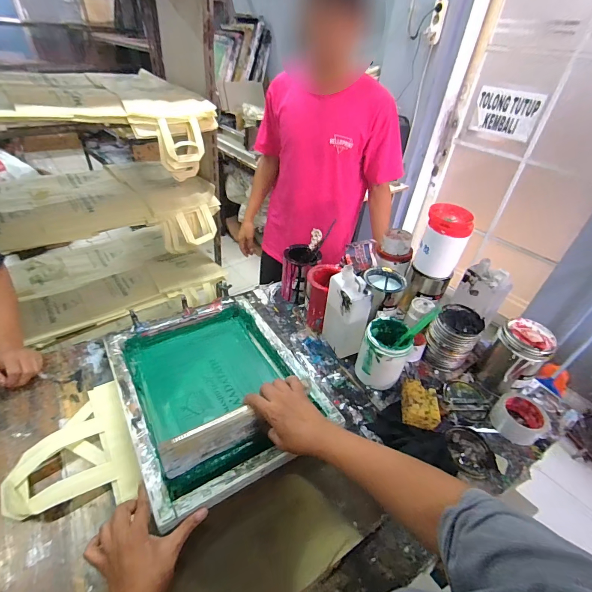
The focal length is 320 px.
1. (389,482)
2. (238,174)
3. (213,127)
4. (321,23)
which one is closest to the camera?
(389,482)

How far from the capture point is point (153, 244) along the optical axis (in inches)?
68.15

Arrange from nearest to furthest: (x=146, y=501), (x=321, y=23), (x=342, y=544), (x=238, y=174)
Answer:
(x=146, y=501)
(x=342, y=544)
(x=321, y=23)
(x=238, y=174)

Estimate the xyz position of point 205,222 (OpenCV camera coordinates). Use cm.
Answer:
(-38.6, -31.3, 139.0)

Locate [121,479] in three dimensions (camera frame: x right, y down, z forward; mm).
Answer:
(-305, 321, 566)

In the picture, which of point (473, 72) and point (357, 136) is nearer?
point (357, 136)

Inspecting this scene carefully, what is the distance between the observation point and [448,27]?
5.435 ft

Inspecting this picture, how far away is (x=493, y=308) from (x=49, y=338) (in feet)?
4.94

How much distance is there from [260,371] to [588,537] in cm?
171.9

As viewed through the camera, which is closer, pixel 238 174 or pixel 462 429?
pixel 462 429

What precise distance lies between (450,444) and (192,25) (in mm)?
1575

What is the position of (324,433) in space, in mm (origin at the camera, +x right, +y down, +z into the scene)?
(44, 214, 505)

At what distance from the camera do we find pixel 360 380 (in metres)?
0.76

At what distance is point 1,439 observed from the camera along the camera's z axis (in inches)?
24.33

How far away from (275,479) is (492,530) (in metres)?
0.46

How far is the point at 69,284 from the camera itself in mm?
1465

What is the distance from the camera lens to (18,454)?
60.4 centimetres

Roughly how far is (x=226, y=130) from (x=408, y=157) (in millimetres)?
1439

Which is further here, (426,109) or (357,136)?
(426,109)

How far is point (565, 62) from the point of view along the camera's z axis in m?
1.52

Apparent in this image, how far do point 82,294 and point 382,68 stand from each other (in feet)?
6.90

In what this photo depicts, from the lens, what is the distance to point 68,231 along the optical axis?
3.814 ft

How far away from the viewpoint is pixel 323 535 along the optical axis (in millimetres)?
654
